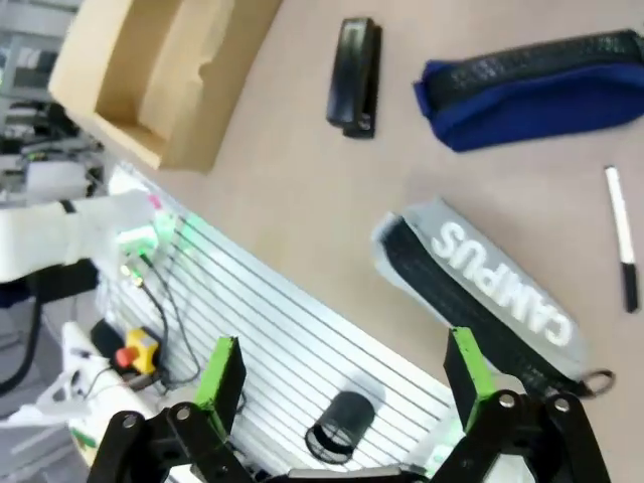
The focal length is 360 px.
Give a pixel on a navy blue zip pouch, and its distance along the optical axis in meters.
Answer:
[533,91], 0.223 meters

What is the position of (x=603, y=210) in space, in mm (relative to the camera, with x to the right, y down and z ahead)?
(254, -34, 262)

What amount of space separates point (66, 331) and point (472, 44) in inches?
40.93

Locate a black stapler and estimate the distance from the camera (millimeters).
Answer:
[354, 75], 299 millimeters

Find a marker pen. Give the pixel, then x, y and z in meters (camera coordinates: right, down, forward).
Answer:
(623, 236), at (0.273, -0.011, 0.253)

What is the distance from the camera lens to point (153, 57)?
44.9 centimetres

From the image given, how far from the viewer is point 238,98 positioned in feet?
1.338

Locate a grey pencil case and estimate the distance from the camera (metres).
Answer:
[483,292], 0.274 metres

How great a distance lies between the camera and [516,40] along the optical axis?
0.881 ft

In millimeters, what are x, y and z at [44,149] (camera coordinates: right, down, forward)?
(-1702, -608, 1732)

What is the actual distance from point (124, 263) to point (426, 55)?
2.128 ft

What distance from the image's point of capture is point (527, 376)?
0.750ft

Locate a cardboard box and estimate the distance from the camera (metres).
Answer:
[152, 82], 0.469 metres

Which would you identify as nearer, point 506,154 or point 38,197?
point 506,154

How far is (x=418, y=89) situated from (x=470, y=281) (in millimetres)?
159

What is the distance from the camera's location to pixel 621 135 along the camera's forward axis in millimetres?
241

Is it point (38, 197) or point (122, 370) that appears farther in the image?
point (38, 197)

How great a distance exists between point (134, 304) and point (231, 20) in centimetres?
68.2

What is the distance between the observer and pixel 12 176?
1691mm

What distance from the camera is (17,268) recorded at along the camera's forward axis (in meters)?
0.420

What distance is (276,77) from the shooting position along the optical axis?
0.383 m

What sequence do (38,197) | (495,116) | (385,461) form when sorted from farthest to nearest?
(38,197), (385,461), (495,116)
